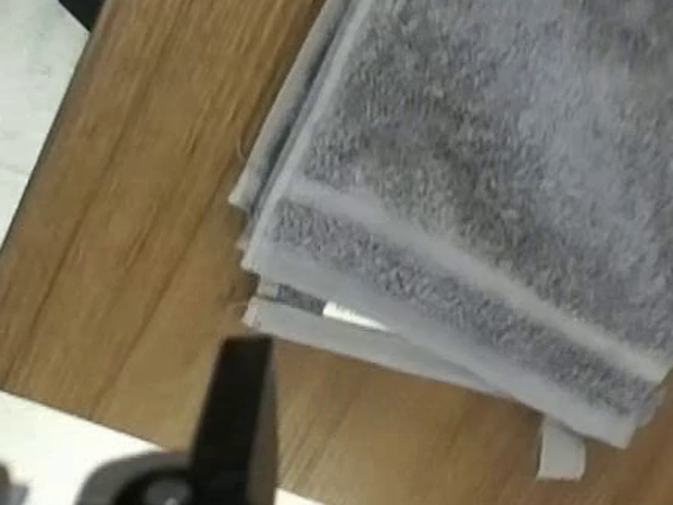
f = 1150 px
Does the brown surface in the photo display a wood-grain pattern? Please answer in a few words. Yes, it does.
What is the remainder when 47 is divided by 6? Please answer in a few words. The remainder is 5.
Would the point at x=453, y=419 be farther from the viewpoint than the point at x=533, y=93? yes
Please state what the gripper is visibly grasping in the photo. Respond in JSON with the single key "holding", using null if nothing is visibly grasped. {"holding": null}
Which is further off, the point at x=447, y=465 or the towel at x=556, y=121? The point at x=447, y=465 is the farther one.
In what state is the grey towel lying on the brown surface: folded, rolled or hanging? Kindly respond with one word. Folded
